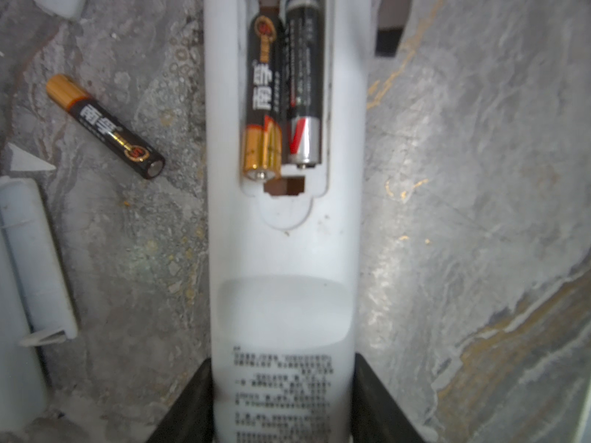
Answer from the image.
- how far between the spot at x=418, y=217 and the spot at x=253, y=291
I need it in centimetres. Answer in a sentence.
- The segment joining the spot at x=418, y=217 and the spot at x=253, y=291 has a length of 6.3 centimetres.
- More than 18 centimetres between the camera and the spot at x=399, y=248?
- no
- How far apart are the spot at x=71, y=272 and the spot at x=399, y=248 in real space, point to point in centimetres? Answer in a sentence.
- The estimated distance from the spot at x=399, y=248 to the spot at x=71, y=272 is 12.8 centimetres.
